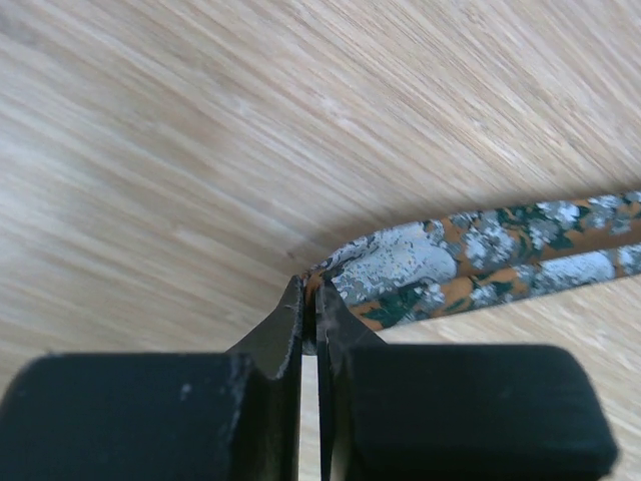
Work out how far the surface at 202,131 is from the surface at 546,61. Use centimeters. roughly 15.8 cm
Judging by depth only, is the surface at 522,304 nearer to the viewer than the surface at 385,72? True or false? false
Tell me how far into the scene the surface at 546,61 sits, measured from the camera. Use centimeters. roughly 18.0 cm
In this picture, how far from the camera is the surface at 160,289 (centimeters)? roughly 14.4 cm
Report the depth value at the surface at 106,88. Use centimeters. roughly 12.8 cm
